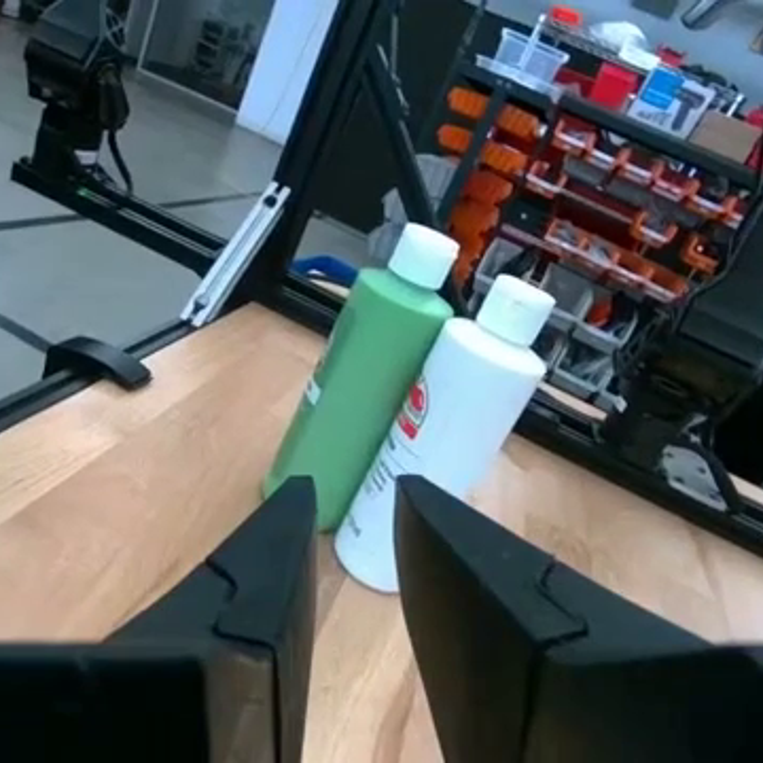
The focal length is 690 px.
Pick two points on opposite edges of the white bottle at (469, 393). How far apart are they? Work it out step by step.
Actual size ≈ 16.2 cm
Edges: (366, 583), (529, 285)
Size in pixels = √((529 - 366)² + (583 - 285)²) = 340 px
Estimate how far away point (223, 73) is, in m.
4.885
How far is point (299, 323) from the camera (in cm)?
62.8
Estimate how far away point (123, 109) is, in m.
0.668
